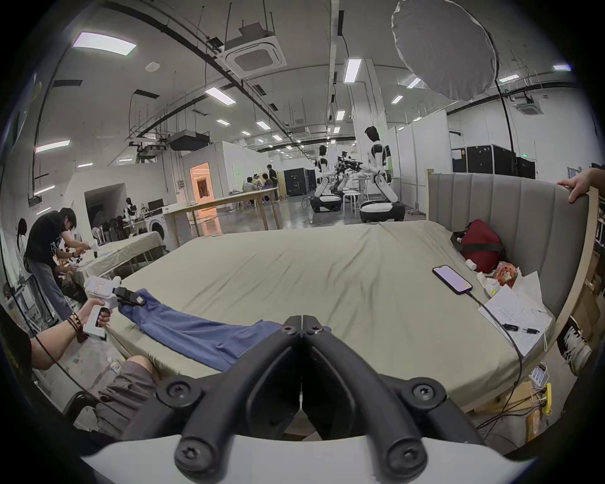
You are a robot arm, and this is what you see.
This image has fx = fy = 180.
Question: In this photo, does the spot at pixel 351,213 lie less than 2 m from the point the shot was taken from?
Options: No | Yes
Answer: No

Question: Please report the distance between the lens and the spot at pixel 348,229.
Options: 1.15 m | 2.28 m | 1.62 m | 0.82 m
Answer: 1.15 m

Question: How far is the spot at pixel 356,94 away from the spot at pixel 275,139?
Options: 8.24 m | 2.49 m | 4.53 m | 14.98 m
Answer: 4.53 m

